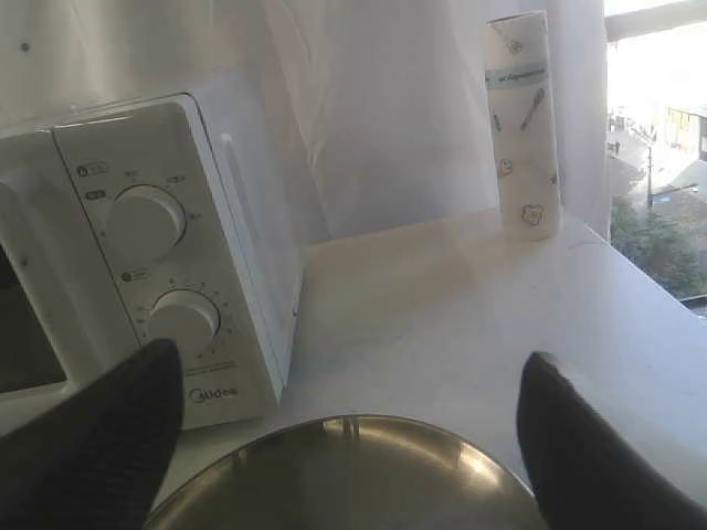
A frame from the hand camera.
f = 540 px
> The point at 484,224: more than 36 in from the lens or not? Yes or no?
no
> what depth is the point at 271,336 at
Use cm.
43.0 cm
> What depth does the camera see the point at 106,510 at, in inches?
3.0 in
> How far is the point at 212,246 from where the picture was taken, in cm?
35.8 cm
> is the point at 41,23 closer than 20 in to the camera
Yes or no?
no
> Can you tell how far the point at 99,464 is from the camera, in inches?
2.9 in
